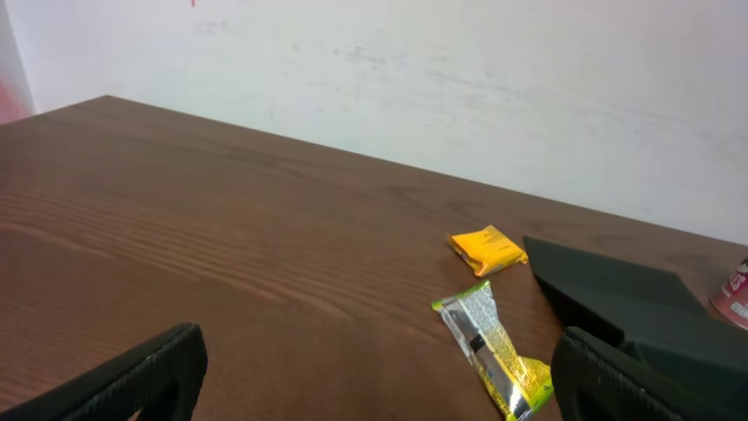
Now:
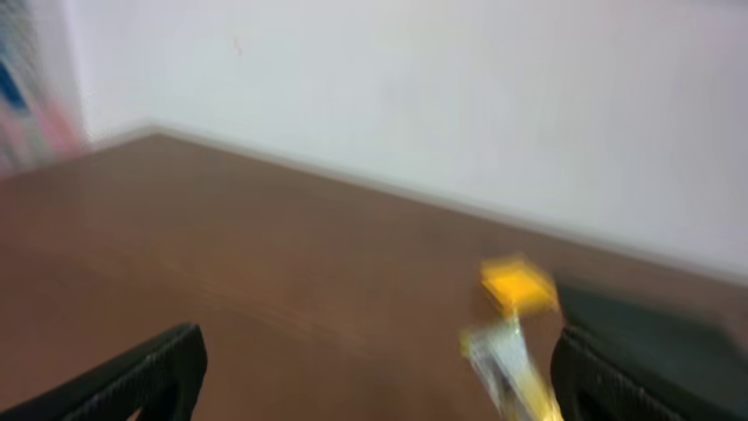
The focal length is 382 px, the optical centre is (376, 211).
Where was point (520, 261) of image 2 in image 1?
[489, 229]
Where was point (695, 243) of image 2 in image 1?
[654, 202]
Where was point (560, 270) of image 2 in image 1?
[528, 231]
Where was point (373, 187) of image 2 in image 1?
[342, 153]
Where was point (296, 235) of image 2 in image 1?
[263, 204]
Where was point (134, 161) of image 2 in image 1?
[83, 129]
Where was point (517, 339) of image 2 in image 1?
[487, 299]
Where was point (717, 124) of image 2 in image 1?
[678, 85]
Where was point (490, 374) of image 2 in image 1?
[461, 334]
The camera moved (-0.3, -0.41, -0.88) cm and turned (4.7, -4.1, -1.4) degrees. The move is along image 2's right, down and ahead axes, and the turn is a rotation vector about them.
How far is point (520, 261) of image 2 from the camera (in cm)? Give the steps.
In image 1: (489, 229)
Lens distortion: small
Without the rotation = (489, 229) rotated by (-4.7, 4.1, 1.4) degrees = (520, 265)
Parallax in y = 265 − 261 = 4 px, too small to triangulate
Estimated depth ≈ 50.3 cm
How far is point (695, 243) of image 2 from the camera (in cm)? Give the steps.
In image 1: (654, 202)
Lens distortion: small
Without the rotation = (654, 202) rotated by (-4.7, 4.1, 1.4) degrees = (699, 241)
Parallax in x = 699 − 695 = 4 px, too small to triangulate
Estimated depth ≈ 59.1 cm
